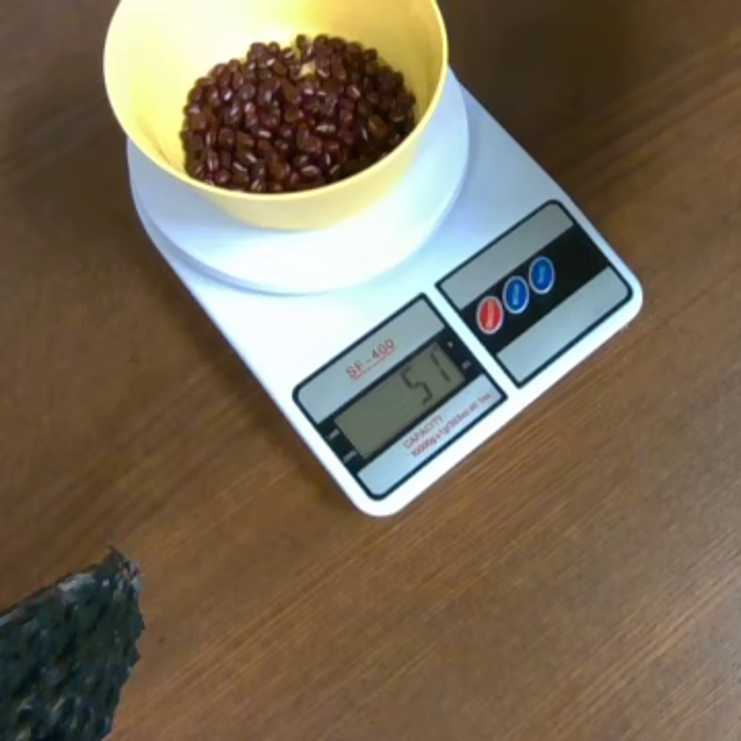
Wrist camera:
**Question:** What's your best estimate of how long the display is in centimeters?
**Answer:** roughly 5.1 centimeters

**Question:** Edge to edge, how wide is the display in centimeters?
**Answer:** roughly 2.1 centimeters

**Question:** What's the camera's distance to the display in centimeters?
**Answer:** roughly 27.2 centimeters

**Question:** What is the distance between the camera and the pale-yellow bowl in centimeters?
**Answer:** roughly 25.6 centimeters

